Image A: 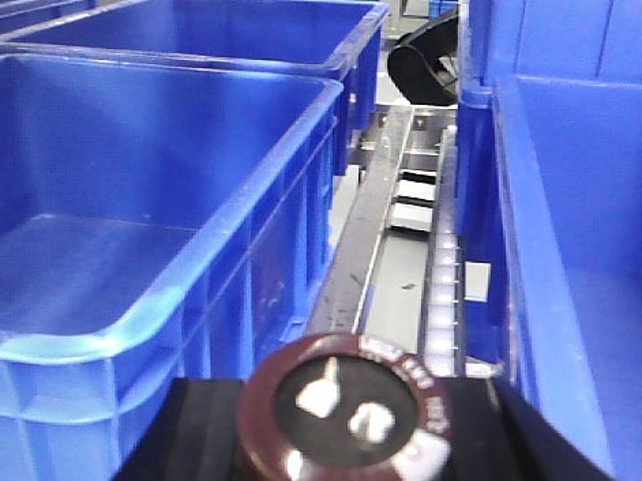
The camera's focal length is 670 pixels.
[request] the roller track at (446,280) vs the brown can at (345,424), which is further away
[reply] the roller track
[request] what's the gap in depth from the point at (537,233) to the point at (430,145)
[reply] 0.796 meters
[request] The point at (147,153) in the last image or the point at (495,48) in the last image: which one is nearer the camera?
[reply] the point at (495,48) in the last image
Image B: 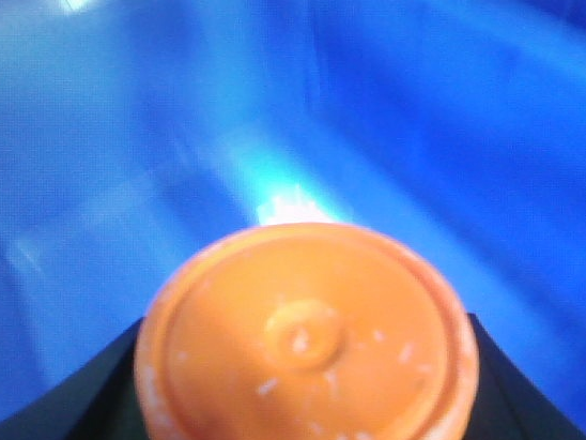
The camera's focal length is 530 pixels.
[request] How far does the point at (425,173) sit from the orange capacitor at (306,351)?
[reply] 0.325 meters
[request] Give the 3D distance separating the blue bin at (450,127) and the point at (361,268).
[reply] 0.272 meters
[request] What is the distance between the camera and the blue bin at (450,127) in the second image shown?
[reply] 0.337 meters
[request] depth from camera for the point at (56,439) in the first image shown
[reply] 0.248 meters
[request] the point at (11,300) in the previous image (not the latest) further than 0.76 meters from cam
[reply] no
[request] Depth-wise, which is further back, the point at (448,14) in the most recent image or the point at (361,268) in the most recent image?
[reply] the point at (448,14) in the most recent image
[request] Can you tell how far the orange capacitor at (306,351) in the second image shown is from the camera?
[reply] 0.079 meters
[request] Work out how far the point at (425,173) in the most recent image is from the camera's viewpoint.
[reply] 0.386 meters
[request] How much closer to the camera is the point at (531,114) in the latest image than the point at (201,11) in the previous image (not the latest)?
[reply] 0.739 meters
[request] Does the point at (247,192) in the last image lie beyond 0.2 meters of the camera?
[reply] yes
